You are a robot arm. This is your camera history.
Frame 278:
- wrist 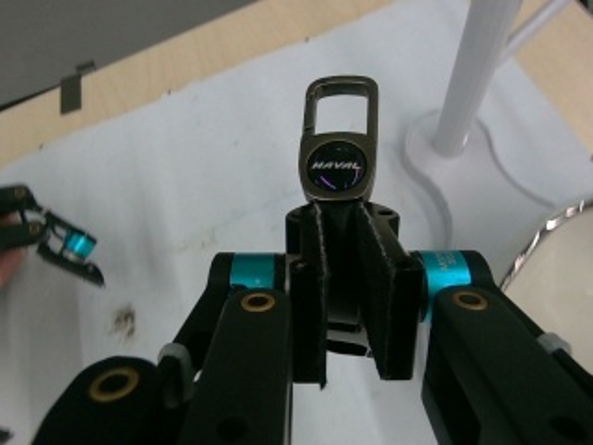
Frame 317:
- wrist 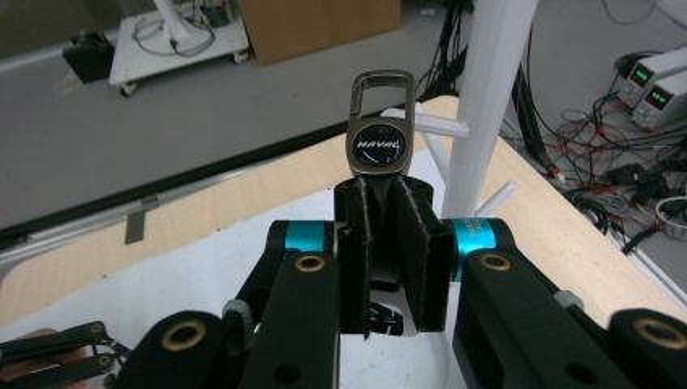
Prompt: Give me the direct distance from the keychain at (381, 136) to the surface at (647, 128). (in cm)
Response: As the crow flies, the keychain at (381, 136) to the surface at (647, 128) is 150.1 centimetres.

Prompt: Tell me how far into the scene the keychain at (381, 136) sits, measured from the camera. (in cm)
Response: In this image, the depth of the keychain at (381, 136) is roughly 12.1 centimetres.

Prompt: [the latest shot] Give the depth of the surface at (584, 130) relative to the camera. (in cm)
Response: Seen from the camera, the surface at (584, 130) lies at a depth of 124.5 centimetres.

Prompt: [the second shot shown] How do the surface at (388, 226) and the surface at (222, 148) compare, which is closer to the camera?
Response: In the comparison between the surface at (388, 226) and the surface at (222, 148), the closer to the camera is the surface at (388, 226).

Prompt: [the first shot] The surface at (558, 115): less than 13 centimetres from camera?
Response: no

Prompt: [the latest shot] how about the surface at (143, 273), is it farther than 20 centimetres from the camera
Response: yes

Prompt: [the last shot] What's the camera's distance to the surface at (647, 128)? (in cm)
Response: The estimated depth of the surface at (647, 128) from the camera is 119.6 centimetres.

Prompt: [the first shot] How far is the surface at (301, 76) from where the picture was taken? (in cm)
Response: The distance between the lens and the surface at (301, 76) is 33.5 centimetres.

